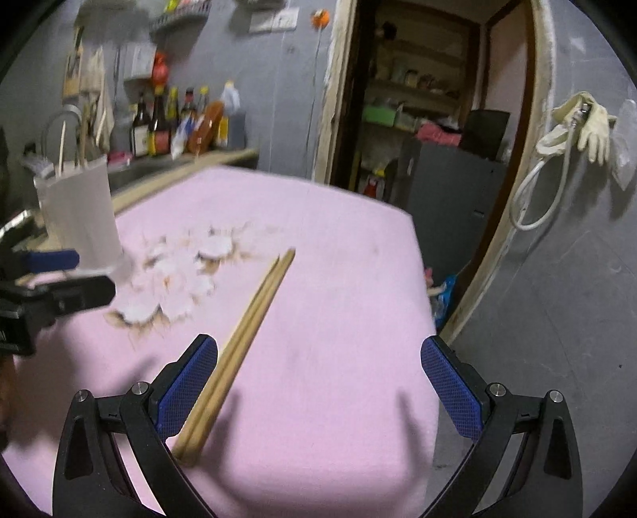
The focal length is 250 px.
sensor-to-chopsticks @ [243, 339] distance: 17.4 centimetres
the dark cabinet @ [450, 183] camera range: 96.5 centimetres
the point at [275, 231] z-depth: 31.1 centimetres
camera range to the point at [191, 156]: 65.7 centimetres
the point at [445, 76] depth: 128.0 centimetres
